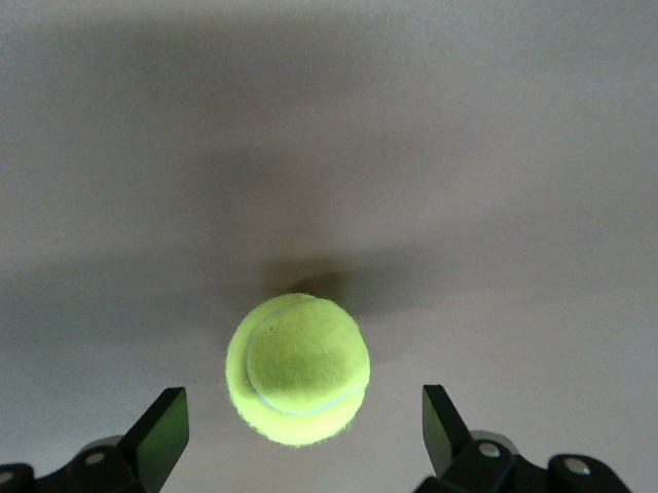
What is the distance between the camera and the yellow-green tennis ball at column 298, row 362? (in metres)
Roughly 0.160 m

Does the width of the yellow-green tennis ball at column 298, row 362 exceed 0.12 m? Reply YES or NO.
NO

